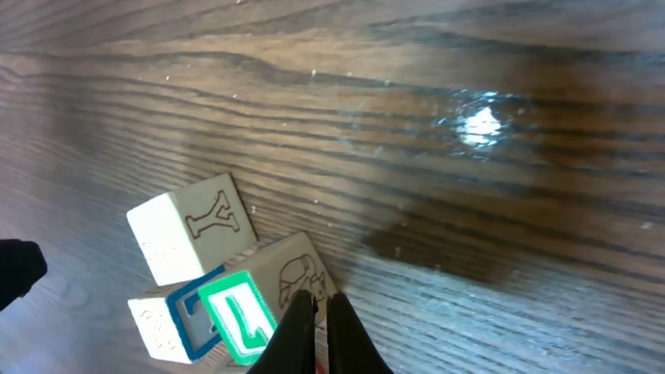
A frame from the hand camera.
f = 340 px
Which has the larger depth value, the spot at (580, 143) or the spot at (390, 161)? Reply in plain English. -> Checking the spot at (580, 143) against the spot at (390, 161), the farther from the camera turns out to be the spot at (390, 161).
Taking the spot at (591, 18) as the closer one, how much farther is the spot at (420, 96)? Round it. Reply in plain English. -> Depth-wise, the spot at (420, 96) exceeds the spot at (591, 18) by 2cm.
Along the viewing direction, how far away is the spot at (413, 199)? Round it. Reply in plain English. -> The spot at (413, 199) appears at a camera distance of 10cm.
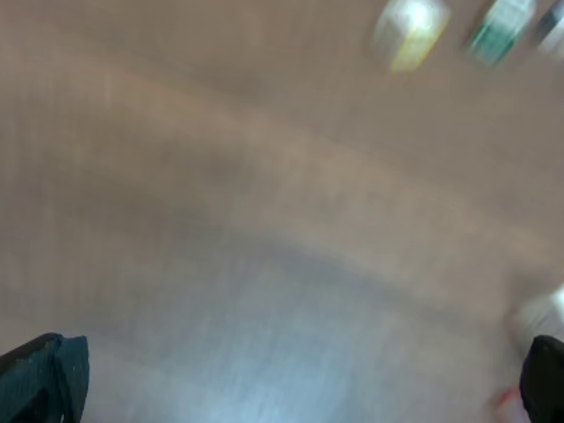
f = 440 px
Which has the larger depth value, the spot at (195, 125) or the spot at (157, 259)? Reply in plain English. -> Checking the spot at (195, 125) against the spot at (157, 259), the farther from the camera turns out to be the spot at (195, 125).
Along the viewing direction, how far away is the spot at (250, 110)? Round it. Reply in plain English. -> The spot at (250, 110) appears at a camera distance of 23cm.
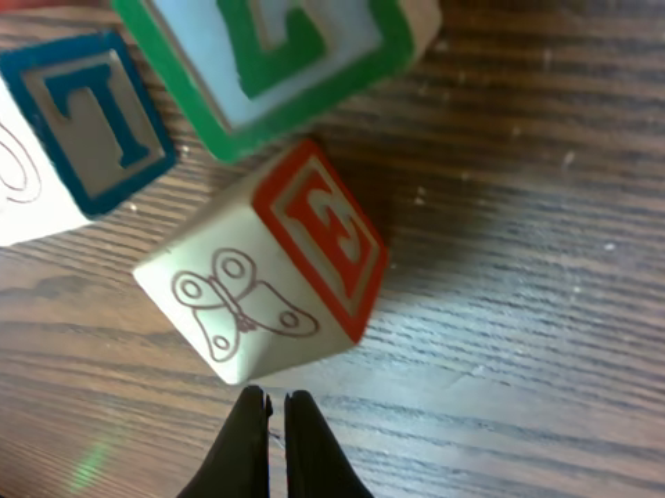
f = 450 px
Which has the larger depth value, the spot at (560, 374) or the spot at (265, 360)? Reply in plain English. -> Checking the spot at (560, 374) against the spot at (265, 360), the farther from the camera turns out to be the spot at (560, 374).
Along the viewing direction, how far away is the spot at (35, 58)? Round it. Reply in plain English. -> The spot at (35, 58) appears at a camera distance of 7cm.
